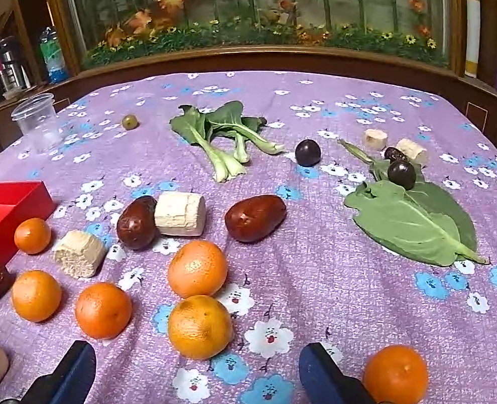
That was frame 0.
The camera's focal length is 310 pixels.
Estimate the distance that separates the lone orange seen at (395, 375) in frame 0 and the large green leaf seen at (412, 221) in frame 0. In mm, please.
It's about 138 millimetres.
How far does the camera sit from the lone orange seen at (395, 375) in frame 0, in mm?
I'd estimate 112 millimetres.
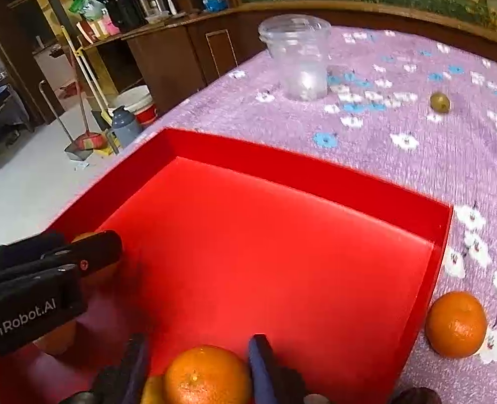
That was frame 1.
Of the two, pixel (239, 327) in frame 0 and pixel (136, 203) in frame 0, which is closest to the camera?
I'd say pixel (239, 327) in frame 0.
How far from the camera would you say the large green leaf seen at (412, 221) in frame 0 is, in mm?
Somewhere near 220 millimetres.
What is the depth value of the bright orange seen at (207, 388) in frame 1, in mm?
90 millimetres from the camera.
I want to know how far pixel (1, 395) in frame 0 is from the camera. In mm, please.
111 millimetres.
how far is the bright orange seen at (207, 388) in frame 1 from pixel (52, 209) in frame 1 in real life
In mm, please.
Around 1951 millimetres, point to point.
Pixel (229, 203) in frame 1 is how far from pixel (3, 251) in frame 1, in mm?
Roughly 156 millimetres in a straight line.
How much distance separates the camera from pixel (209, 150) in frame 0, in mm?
I'd say 309 millimetres.
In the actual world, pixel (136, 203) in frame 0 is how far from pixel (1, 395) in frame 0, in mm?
Estimated: 166 millimetres.
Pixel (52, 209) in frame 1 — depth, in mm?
Roughly 1635 millimetres.
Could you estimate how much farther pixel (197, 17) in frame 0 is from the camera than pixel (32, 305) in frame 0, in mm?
Roughly 1037 millimetres farther from the camera.
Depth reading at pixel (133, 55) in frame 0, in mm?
Maybe 1262 millimetres.
